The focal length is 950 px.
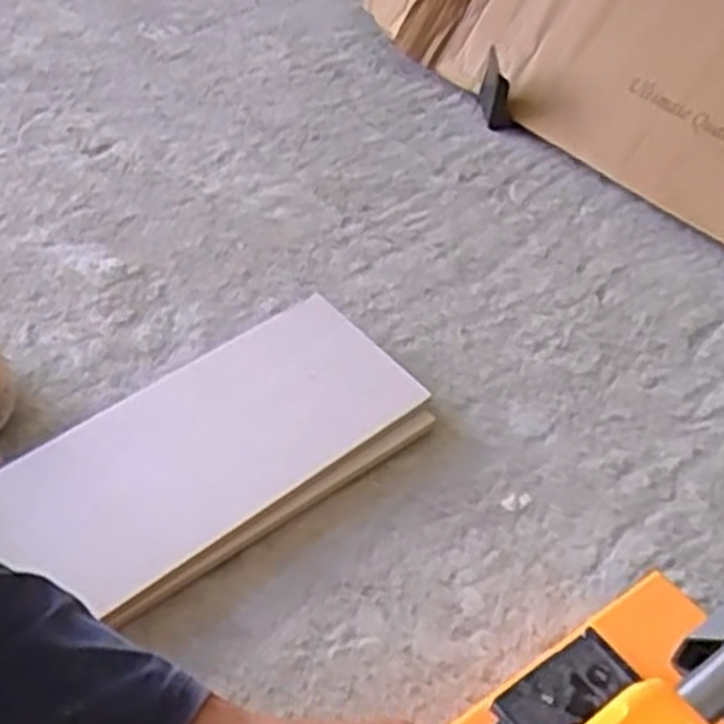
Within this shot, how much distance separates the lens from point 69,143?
0.81 metres

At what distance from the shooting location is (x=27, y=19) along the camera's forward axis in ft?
3.20

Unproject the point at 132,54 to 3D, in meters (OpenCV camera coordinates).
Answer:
(-0.228, -0.306, 0.924)

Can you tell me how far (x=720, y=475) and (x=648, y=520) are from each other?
61mm

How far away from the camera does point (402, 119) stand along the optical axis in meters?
0.85

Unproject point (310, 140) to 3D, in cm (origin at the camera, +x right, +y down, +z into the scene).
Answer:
(-4.5, -19.4, 82.4)

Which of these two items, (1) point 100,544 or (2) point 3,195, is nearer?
(1) point 100,544

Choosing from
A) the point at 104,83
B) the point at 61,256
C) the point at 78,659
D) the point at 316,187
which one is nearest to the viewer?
the point at 78,659

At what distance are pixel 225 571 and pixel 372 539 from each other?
0.285ft

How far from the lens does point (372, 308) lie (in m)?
0.69

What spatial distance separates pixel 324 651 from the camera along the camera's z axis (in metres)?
0.51

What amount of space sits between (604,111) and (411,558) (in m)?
0.43

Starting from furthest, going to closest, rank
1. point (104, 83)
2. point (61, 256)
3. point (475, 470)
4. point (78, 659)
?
1. point (104, 83)
2. point (61, 256)
3. point (475, 470)
4. point (78, 659)

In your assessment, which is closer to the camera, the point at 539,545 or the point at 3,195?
the point at 539,545

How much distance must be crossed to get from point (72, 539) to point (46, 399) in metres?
0.12

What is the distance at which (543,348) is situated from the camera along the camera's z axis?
67.0 centimetres

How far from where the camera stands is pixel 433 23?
89.5cm

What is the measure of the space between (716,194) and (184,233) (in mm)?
409

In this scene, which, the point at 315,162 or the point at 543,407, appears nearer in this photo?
the point at 543,407

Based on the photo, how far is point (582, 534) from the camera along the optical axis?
1.860ft

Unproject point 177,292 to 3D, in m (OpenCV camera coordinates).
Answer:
(-0.135, -0.051, 0.684)

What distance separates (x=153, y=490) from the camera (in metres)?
0.56

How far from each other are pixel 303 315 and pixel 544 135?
301 mm
